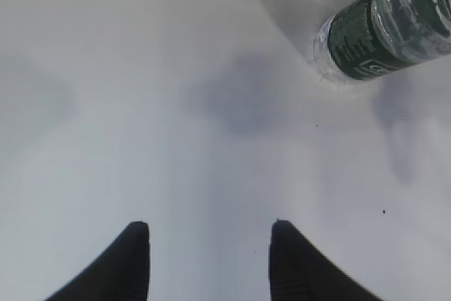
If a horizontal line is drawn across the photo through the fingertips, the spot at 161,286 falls below it.
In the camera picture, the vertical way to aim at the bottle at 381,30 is up.
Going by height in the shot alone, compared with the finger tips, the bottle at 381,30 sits higher.
